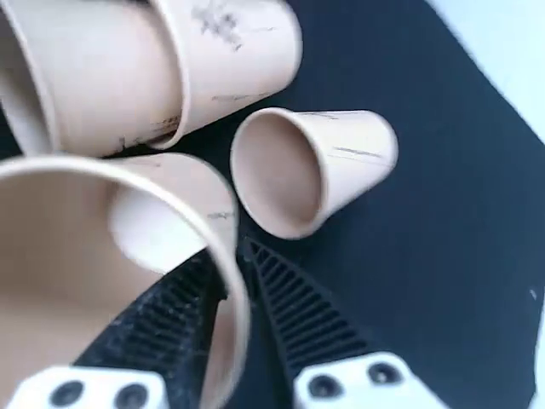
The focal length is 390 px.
Q1. Tell me the distance between the camera and point (52, 389). Round it. Write numbers in words.
A1. seven centimetres

Q2. What's the camera's distance to point (25, 136)? Round it. Write numbers in words.
A2. nineteen centimetres

Q3. i need the depth for point (312, 384)
Round it. Write numbers in words.
A3. eight centimetres

Q4. Checking: how far is point (414, 395) from my camera right now? Round it. Write numbers in words.
A4. eight centimetres

Q5. Is the gap between the camera and point (125, 384) smaller than 3.1 centimetres? Return a boolean.
A5. false

Q6. Point (52, 389) is how far from point (312, 384)? Round it. Write numbers in words.
A6. five centimetres

Q7. What's the z-distance of point (298, 309) from the camera? Round it. Write numbers in words.
A7. ten centimetres

